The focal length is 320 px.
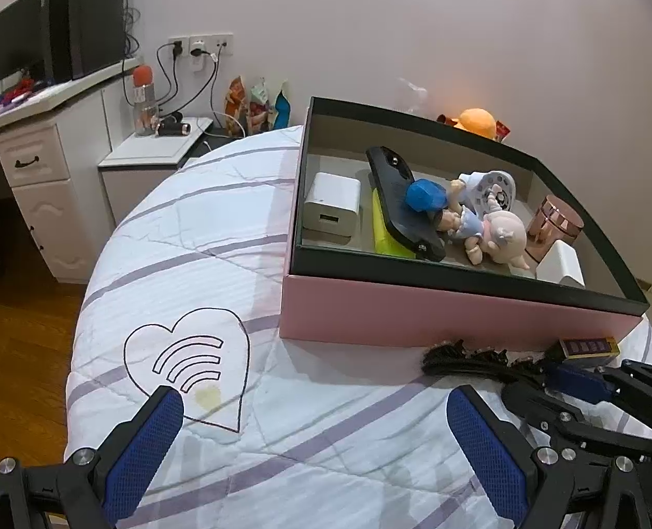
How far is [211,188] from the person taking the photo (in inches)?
9.56

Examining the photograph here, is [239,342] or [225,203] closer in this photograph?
[239,342]

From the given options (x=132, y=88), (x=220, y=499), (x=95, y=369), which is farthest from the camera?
(x=132, y=88)

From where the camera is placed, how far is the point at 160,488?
3.64 inches

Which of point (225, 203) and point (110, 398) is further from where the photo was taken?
point (225, 203)

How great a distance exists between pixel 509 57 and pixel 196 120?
124.3 cm

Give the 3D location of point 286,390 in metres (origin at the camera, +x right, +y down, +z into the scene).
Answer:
(-0.018, 0.057, 0.136)

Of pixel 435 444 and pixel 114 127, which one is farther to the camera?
pixel 114 127

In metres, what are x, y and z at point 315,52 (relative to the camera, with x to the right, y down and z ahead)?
(-0.029, -0.761, 0.958)

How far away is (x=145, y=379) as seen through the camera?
125 millimetres

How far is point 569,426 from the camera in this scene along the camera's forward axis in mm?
102

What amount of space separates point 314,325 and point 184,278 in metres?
0.08

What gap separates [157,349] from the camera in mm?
138

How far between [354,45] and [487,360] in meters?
1.14

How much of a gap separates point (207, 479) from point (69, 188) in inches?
38.16

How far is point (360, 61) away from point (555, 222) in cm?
102.9

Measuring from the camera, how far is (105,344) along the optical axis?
0.13 metres

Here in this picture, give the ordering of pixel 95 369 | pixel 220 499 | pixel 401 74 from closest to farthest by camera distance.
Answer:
pixel 220 499, pixel 95 369, pixel 401 74

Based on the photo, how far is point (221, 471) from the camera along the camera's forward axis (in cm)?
10.4

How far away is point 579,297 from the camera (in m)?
0.14

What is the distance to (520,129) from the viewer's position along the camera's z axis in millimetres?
1109

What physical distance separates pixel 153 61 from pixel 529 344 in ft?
4.47

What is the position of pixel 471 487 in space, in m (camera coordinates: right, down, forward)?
(0.070, 0.102, 0.111)
